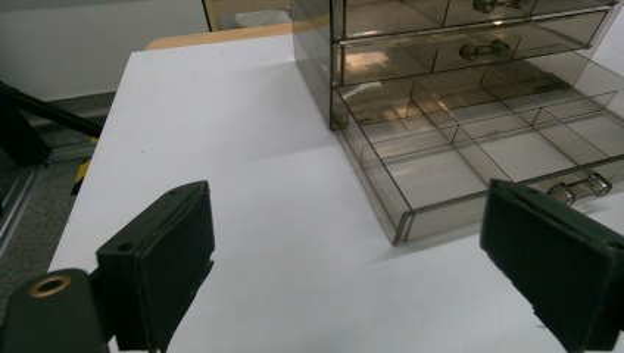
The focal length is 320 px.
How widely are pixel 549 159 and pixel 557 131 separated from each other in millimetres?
39

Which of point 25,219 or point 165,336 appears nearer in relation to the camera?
point 165,336

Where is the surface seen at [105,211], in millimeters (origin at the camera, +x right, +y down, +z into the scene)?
(-134, 22, 204)

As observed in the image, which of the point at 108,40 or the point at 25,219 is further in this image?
the point at 108,40

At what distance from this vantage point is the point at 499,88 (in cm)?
26.9

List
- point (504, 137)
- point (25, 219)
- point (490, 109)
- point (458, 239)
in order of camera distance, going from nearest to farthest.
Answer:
point (458, 239) < point (504, 137) < point (490, 109) < point (25, 219)

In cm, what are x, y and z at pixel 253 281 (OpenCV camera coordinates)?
(-3.1, 5.6, 16.9)

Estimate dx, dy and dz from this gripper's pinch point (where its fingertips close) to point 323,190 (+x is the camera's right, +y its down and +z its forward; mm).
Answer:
(-3, 2, 98)

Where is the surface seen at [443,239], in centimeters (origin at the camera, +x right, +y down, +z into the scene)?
(7.6, 3.6, 18.4)

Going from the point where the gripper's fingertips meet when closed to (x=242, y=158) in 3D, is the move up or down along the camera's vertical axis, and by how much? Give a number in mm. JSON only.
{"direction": "up", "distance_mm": 21}

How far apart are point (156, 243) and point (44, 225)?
1209 millimetres

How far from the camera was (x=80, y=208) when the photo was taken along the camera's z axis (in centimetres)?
20.6

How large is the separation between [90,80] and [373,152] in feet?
4.873

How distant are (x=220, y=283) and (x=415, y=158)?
0.509 ft

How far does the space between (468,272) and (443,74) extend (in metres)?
0.151

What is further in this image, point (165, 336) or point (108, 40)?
point (108, 40)

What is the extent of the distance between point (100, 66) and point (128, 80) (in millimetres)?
1193

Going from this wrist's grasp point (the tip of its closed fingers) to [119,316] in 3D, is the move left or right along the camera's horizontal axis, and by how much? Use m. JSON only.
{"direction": "left", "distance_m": 0.047}

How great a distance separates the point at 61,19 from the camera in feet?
3.708

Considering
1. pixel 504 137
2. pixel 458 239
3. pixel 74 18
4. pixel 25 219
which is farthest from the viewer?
pixel 74 18

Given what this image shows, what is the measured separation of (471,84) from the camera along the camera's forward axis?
0.847ft

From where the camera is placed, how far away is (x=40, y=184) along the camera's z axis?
1.089m

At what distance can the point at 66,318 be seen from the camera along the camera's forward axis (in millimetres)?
51

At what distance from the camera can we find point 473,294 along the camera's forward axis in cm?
16.0

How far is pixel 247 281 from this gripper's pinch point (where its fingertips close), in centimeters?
8.5

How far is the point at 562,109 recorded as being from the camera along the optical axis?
0.269 metres

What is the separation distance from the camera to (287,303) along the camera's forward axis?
0.160m
